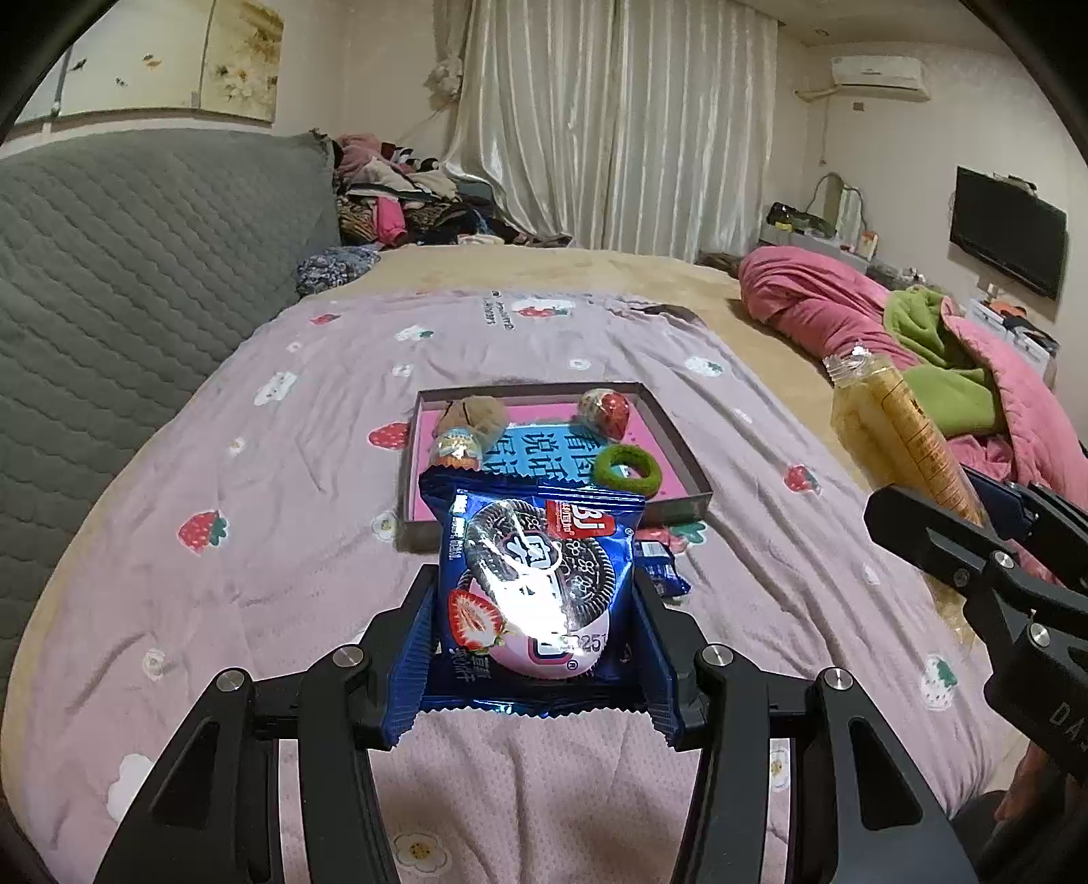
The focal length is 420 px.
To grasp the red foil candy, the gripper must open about 2.6 in.
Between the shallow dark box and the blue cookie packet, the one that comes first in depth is the blue cookie packet.
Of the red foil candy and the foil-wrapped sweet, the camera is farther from the red foil candy.
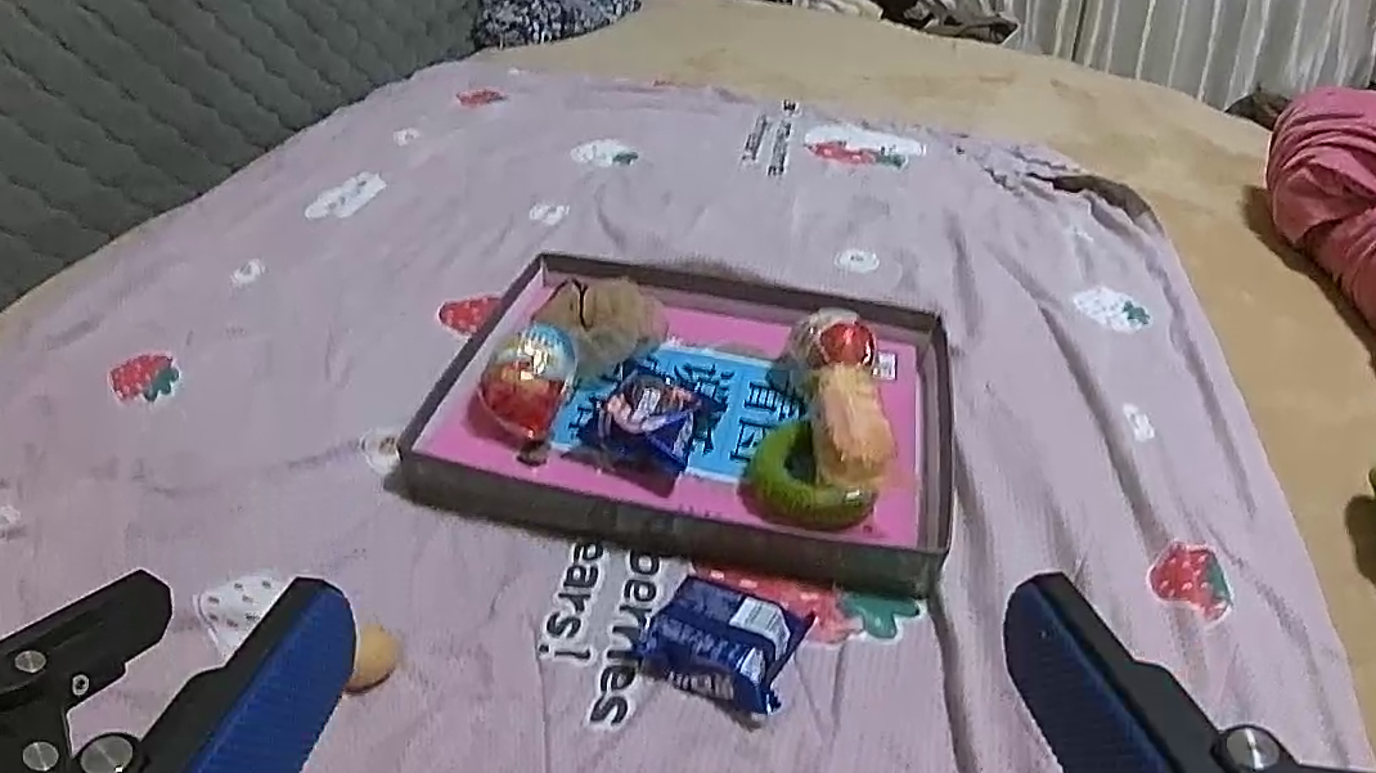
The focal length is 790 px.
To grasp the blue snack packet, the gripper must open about 2.5 in.
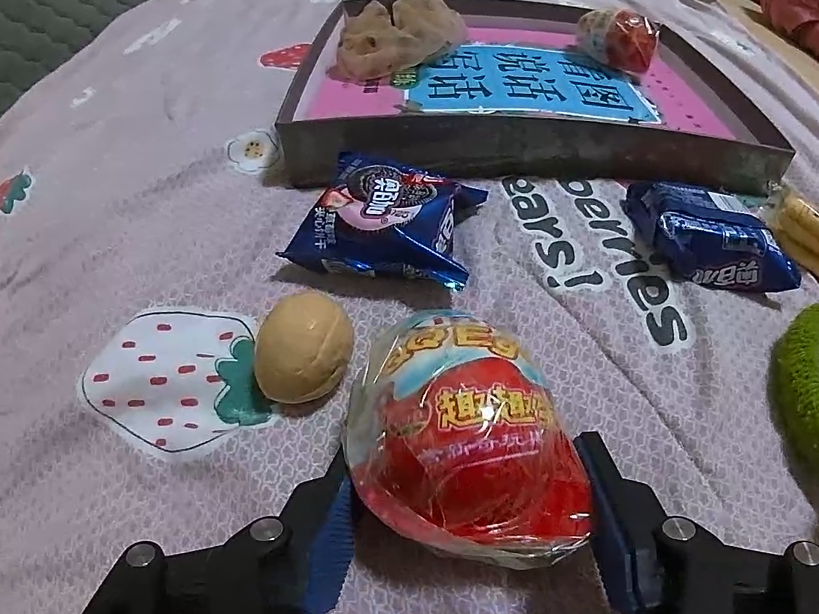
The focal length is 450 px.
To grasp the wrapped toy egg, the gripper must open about 1.8 in.
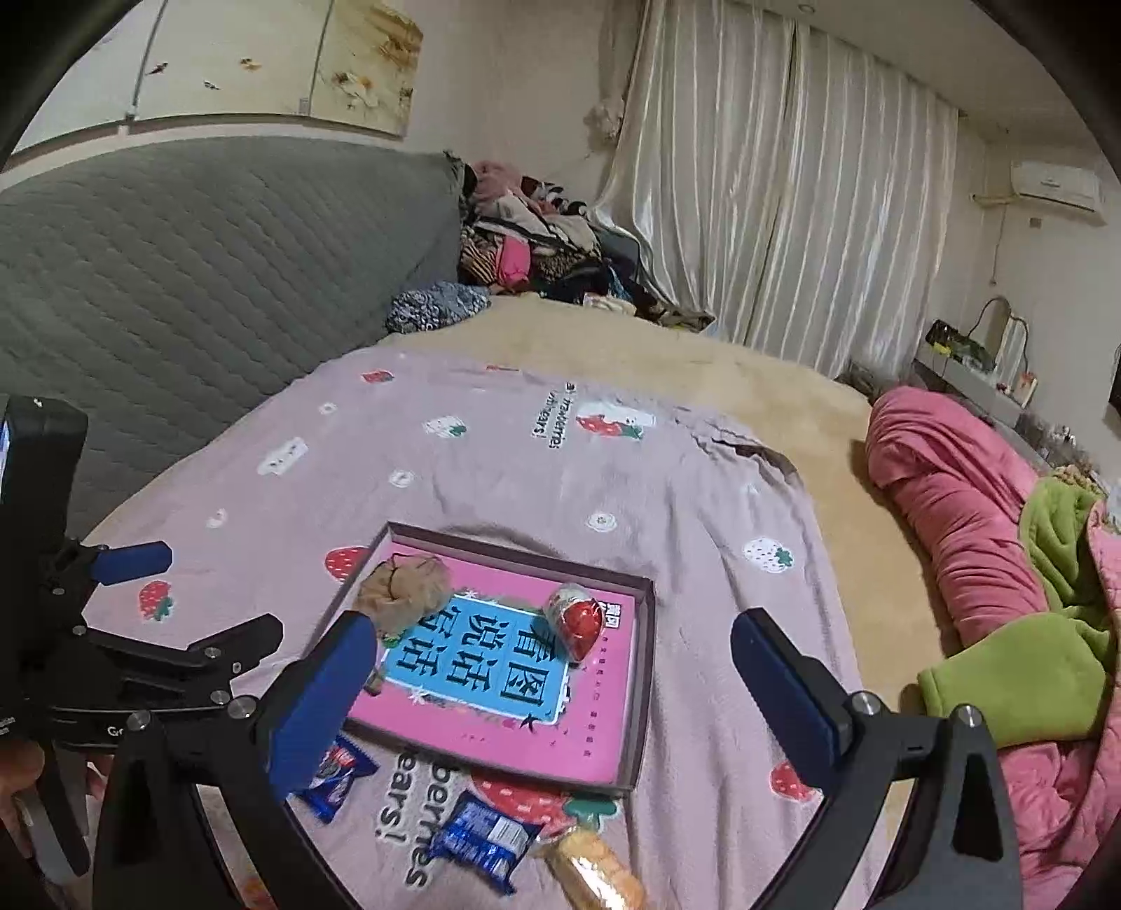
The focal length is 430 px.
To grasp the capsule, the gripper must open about 1.9 in.
